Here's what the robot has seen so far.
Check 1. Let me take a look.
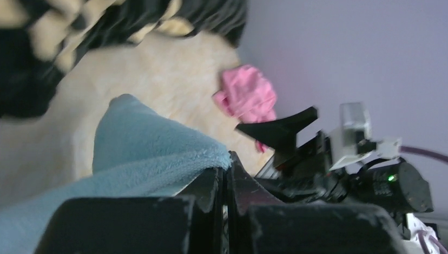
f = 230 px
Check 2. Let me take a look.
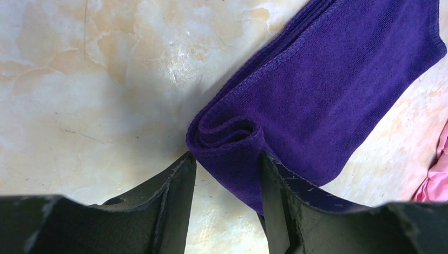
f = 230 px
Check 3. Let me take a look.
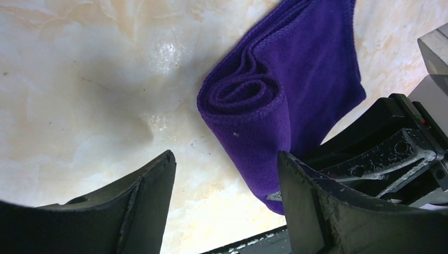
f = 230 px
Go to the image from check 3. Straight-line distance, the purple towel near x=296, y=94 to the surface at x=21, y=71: 0.19 meters.
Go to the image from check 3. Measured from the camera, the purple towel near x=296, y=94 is 0.22 meters away.
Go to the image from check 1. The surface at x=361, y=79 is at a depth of 0.61 meters.
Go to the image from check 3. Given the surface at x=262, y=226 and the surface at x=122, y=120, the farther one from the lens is the surface at x=262, y=226.
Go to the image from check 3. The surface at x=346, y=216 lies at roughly 0.06 meters from the camera.
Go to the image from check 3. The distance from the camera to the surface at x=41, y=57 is 0.11 meters.
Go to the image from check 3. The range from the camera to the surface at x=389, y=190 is 0.17 meters.
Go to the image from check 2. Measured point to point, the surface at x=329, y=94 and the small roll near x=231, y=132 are 0.10 meters apart.
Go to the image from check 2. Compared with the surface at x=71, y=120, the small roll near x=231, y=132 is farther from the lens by 0.04 meters.
